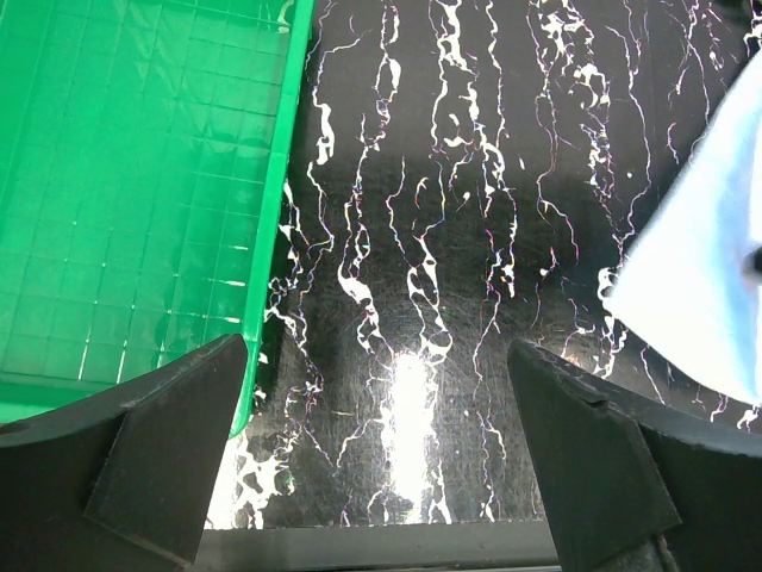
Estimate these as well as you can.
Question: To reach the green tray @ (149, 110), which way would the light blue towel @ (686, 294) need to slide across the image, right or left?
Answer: left

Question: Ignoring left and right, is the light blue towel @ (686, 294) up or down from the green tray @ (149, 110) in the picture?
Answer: down

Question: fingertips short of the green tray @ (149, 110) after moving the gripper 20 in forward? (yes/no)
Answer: No.

